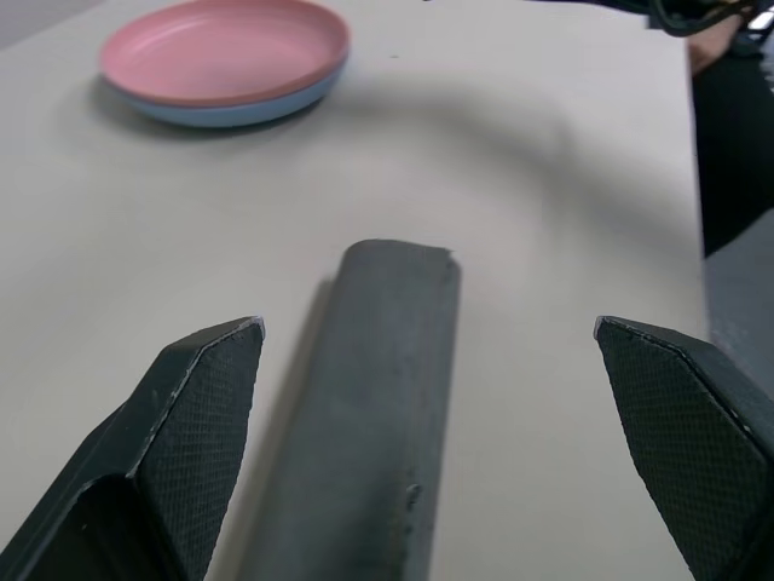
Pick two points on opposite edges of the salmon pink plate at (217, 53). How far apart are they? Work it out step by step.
Physical size ~ 18.4 cm
Edges: (102, 53), (347, 53)
Size in the image = 347 - 102 = 245 px
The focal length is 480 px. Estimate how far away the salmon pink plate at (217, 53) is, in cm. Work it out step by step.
Distance = focal length * physical size / size in the image = 480 * 18.4 / 245 = 36.0 cm
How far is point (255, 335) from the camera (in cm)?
9.9
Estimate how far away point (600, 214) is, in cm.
28.3
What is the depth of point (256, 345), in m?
0.10
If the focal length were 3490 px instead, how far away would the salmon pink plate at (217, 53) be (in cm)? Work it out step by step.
Distance = focal length * physical size / size in the image = 3490 * 18.4 / 245 = 262.1 cm
